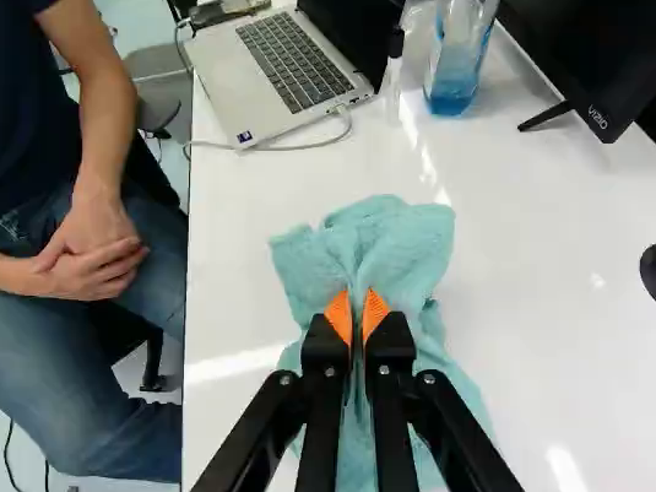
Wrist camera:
Depth-wise, pixel (618,323) or pixel (358,31): which comes first?

pixel (618,323)

Along the viewing direction, how far away is the glossy white tabletop near (564,341), in inches?

roughly 9.8 in

Not the pixel distance, the real one: how far is pixel (42,317) from the glossy white tabletop near (564,341), in inches?

roughly 30.0 in

Can you tell how far pixel (239,203) is from the camera, in inches?

roughly 14.9 in

What's the camera depth reading for pixel (532,434), in inches?

roughly 8.6 in

How far into the scene is pixel (42,317), counting from the camera, in inches?

roughly 21.0 in

am i right that pixel (635,142) is further from camera than pixel (169,351)
Answer yes or no.

no

Measure how far pixel (618,323) and pixel (169,351) are from each other. [inches]

roughly 47.1 in

